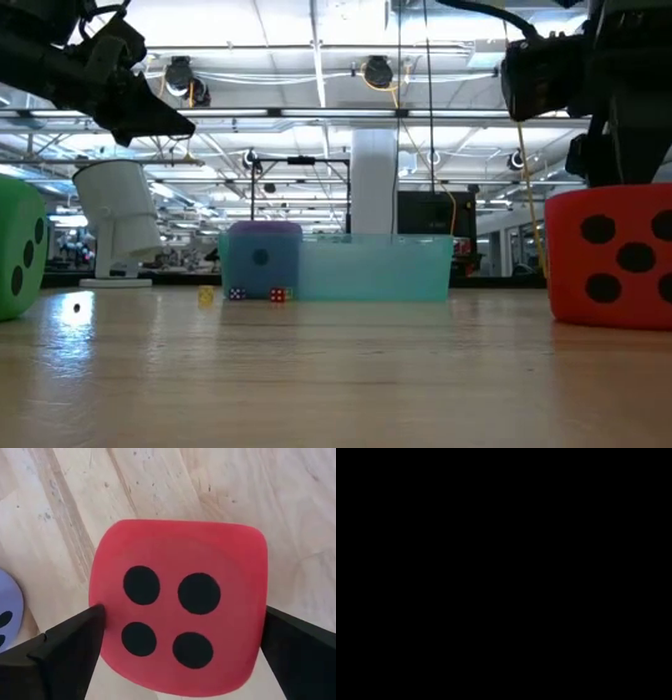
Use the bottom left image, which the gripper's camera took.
How far across, left or right, is the red die at <178, 605> from the jaws?
left: 0.2 cm

